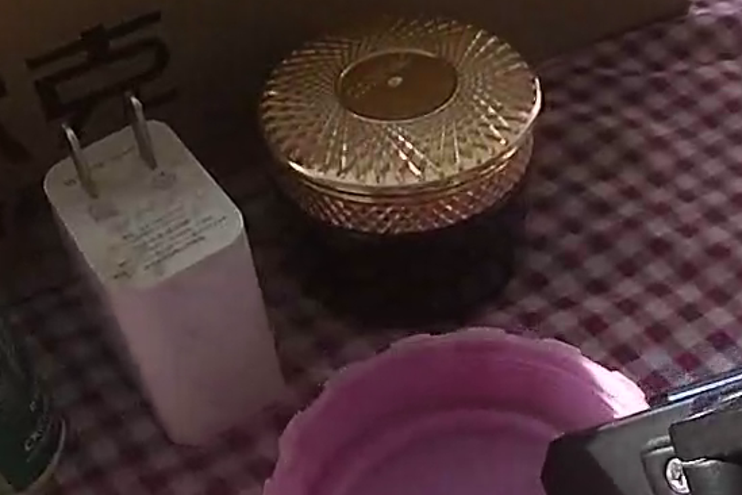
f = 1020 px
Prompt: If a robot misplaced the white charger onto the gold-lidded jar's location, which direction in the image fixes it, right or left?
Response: left

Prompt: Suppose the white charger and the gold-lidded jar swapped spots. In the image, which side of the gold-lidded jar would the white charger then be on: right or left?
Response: right

